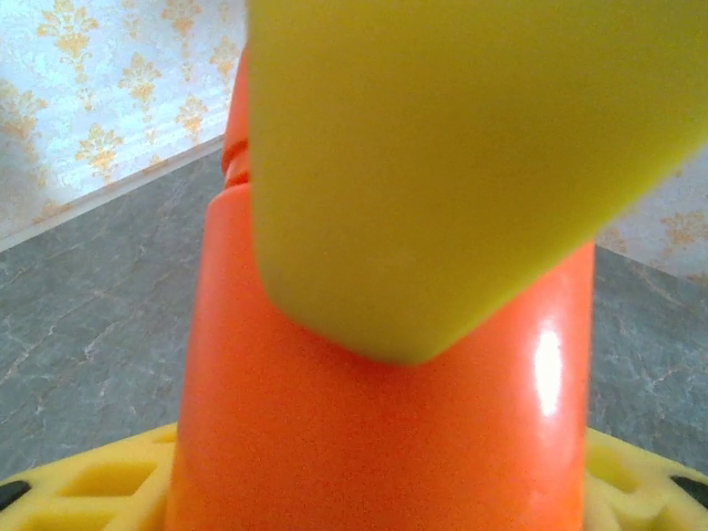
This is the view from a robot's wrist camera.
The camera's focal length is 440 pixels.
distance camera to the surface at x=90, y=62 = 44.1 centimetres
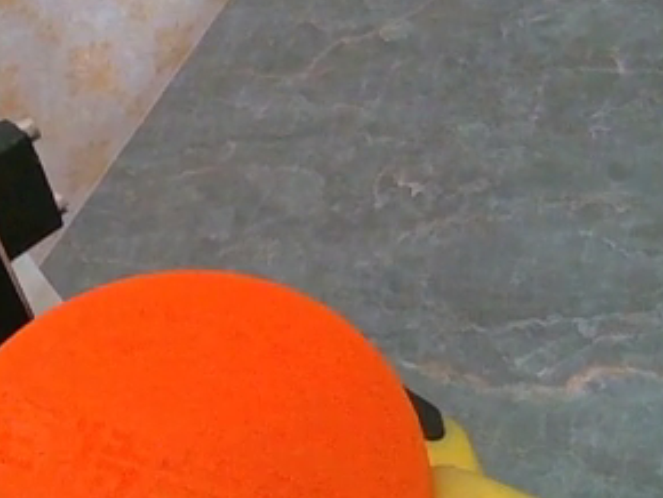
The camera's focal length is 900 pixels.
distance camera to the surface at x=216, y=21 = 77.9 centimetres
